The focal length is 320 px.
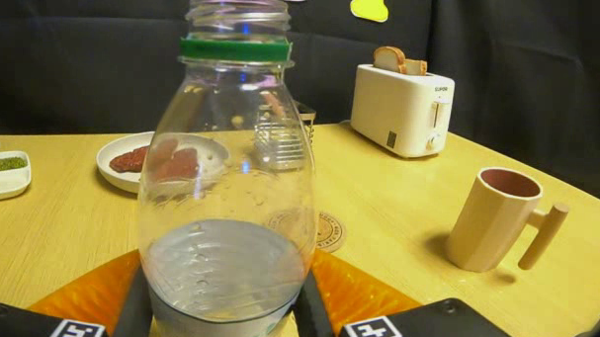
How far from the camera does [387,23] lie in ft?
2.844

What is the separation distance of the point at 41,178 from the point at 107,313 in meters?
0.397

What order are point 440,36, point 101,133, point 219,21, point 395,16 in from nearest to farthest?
point 219,21, point 101,133, point 395,16, point 440,36

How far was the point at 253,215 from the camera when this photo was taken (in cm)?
9.2

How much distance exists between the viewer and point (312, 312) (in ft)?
0.327

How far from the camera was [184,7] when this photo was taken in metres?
0.536

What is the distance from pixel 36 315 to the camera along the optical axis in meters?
0.063

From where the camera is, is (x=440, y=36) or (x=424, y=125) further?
(x=440, y=36)

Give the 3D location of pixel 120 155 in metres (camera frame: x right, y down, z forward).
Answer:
(-0.274, -0.015, 0.443)

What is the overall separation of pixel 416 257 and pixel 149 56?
59.3 centimetres

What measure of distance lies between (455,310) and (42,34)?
2.277 feet

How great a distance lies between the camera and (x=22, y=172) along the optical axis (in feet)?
1.034

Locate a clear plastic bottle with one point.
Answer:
(225, 210)

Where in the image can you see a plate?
[108, 172]

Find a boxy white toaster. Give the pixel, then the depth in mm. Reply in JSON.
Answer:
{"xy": [403, 109], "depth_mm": 555}

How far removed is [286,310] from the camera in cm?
11.2

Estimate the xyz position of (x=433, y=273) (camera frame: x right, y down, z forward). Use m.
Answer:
(0.133, 0.119, 0.280)

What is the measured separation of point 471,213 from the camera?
0.282 m

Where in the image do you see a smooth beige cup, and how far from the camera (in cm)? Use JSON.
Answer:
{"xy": [492, 220], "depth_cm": 25.7}

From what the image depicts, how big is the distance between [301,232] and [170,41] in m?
0.600

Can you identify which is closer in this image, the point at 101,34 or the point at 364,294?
the point at 364,294
